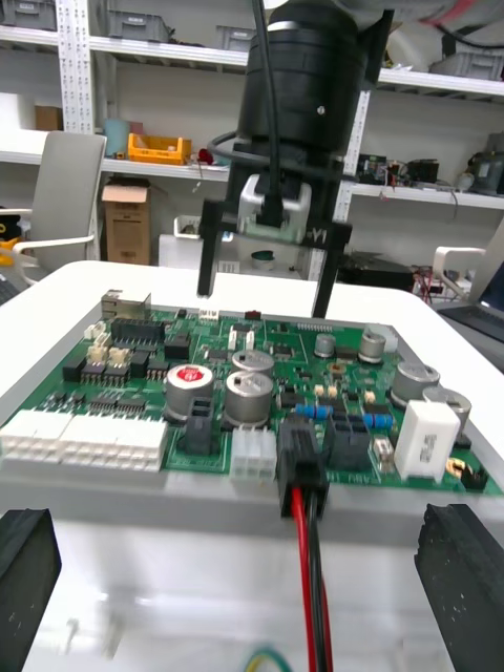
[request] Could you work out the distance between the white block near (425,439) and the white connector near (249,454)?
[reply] Approx. 6 cm
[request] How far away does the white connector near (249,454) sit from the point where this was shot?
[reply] Approx. 13 cm
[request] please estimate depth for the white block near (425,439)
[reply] Approx. 13 cm
